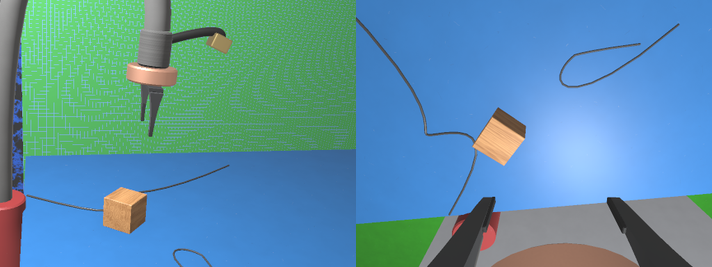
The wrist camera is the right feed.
the surface at 659,63 distance from viewpoint: 31.6 cm
the block located at 501,137 distance from lens: 29.8 cm
the surface at 602,56 camera depth: 31.1 cm
depth at the surface at 694,104: 34.1 cm
